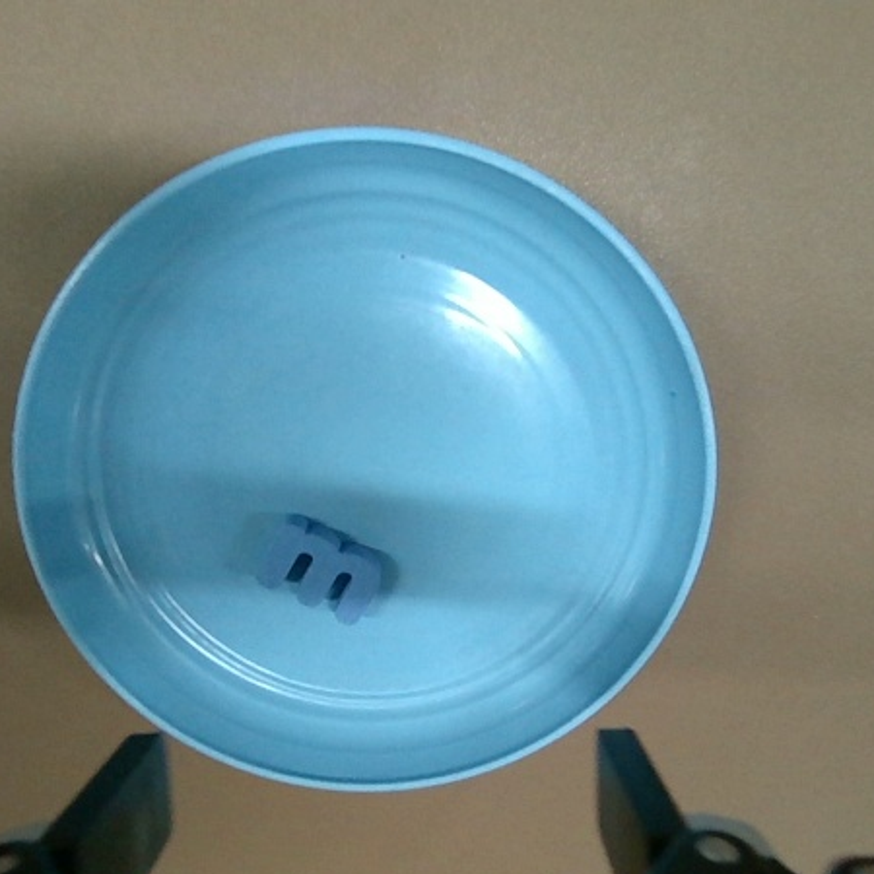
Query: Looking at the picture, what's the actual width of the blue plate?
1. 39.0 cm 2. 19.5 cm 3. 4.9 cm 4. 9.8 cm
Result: 2
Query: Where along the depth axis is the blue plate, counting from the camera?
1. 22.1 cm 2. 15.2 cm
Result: 1
